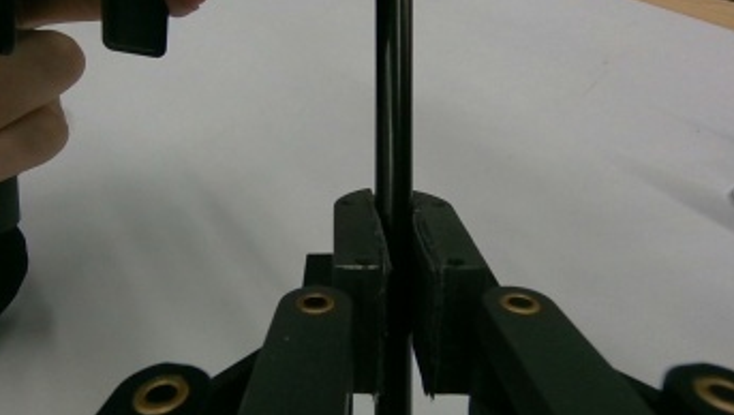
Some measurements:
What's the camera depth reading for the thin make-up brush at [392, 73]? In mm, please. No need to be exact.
80
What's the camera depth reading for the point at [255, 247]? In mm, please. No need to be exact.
228
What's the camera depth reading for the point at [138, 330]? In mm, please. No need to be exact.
199
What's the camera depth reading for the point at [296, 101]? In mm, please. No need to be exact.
307
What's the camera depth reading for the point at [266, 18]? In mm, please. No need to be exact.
390
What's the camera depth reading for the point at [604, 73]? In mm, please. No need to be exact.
313
